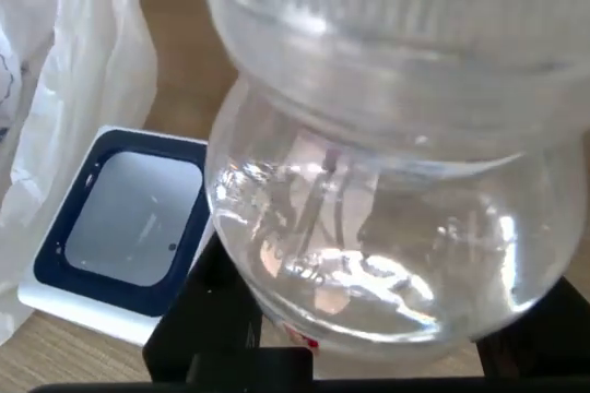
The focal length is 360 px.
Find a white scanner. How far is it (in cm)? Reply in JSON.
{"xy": [129, 229], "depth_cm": 17.6}
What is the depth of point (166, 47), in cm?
34.2
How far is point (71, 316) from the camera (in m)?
0.171
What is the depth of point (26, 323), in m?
0.223
